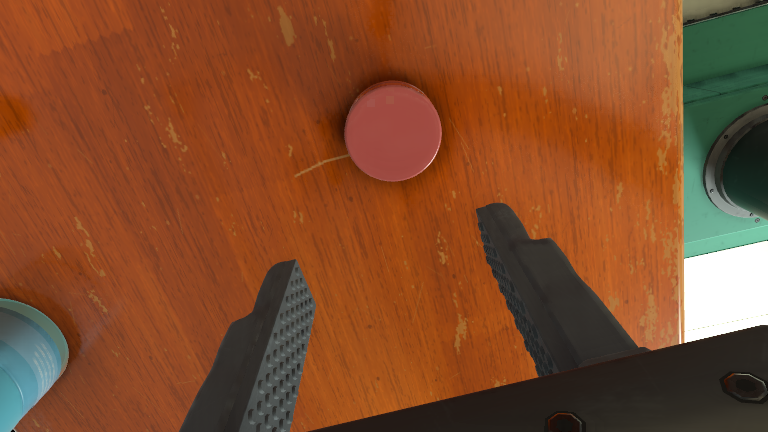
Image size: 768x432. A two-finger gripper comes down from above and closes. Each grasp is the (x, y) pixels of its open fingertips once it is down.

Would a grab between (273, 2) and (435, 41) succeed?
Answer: No

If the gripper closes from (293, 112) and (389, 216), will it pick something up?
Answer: No

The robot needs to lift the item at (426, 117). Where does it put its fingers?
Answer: [[324, 136], [463, 119]]

